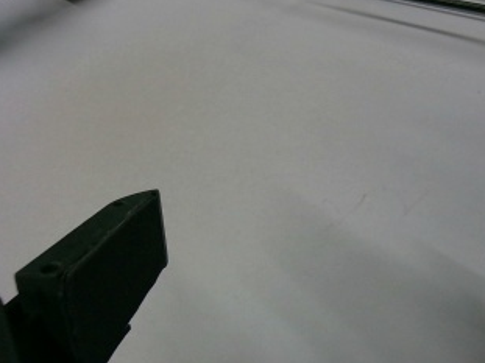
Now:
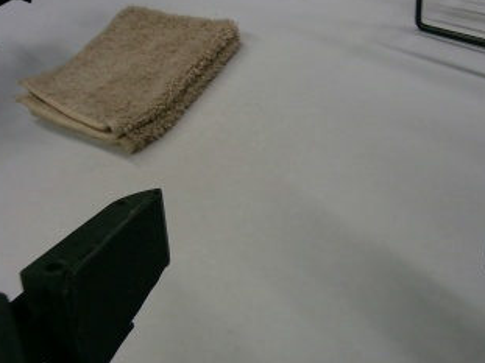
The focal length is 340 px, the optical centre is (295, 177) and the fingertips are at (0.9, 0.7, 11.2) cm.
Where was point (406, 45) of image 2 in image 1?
[335, 2]
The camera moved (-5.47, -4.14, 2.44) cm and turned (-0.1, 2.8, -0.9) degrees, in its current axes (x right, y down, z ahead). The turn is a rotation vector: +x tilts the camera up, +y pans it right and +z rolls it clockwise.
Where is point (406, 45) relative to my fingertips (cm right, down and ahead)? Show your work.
Match in image 1: (335, 2)
Lens distortion: small
Corrected for the turn = (335, 2) rotated by (0.1, -2.8, 0.9) degrees = (321, 3)
Shift in x = 321 - 406 = -85 px
Pixels from centre = 321 - 295 = 26 px
Depth = (focal length * move right - pixels from centre * move ahead) / shift = (340 * (-5.47) - 26 * 2.44) / (-85) = (-1859.8 - 63.44) / (-85) = -1923.24 / (-85) = 22.6 cm
Right of the camera = (x - centre x) * depth / focal length = (406 - 295) * 22.6 / 340 = 7.4 cm
Down from the camera = (y - centre y) * depth / focal length = (45 - 177) * 22.6 / 340 = -8.8 cm
From the fingertips = (right, down, depth) - fingertips = (7.4, -8.8, 22.6) - (0.9, 0.7, 11.2) = (6.5, -9.5, 11.4) cm
Between the fingers? no
